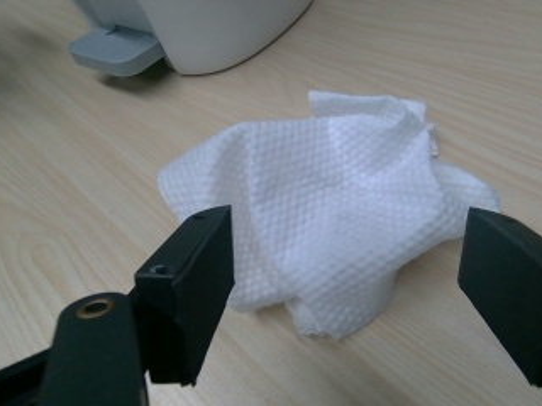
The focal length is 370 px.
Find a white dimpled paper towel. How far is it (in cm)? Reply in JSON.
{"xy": [332, 181], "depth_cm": 15.9}
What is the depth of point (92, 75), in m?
0.295
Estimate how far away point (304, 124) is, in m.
0.156
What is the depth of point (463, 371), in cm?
13.4
